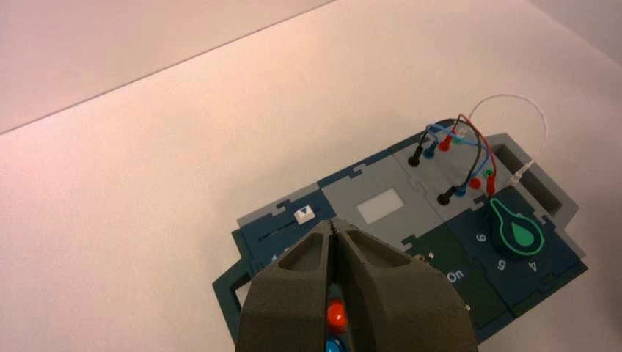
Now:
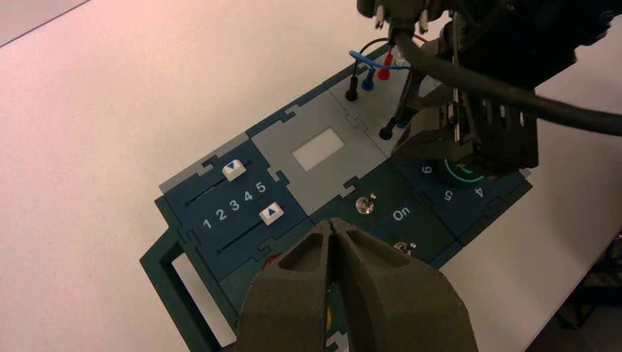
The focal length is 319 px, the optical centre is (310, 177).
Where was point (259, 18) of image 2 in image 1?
[330, 85]
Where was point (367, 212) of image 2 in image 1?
hidden
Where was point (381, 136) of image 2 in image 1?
[438, 201]
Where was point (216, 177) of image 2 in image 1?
[287, 219]
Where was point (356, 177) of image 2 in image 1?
[414, 236]
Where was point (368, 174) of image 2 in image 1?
[425, 235]
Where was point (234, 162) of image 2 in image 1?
[307, 207]
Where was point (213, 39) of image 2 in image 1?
[288, 99]
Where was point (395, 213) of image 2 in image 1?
[449, 274]
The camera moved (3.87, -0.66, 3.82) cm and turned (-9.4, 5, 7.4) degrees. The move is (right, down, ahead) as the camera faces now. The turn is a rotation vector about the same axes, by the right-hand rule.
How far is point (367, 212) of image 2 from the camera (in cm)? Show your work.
Same point in image 1: hidden, so can't triangulate
Depth ≈ 30.1 cm
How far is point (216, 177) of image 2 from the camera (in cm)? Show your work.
Same point in image 1: (287, 219)
Lens distortion: small
With the camera's turn undone = (287, 219) rotated by (9.4, -5, -7.4) degrees = (261, 171)
Shift in x = 261 - 216 = 45 px
Pixels from centre = 261 - 310 = -49 px
Depth = (focal length * move right - pixels from centre * move ahead) / shift = (319 * 3.87 - (-49) * 3.82) / 45 = (1234.53 - (-187.18)) / 45 = 1421.71 / 45 = 31.6 cm
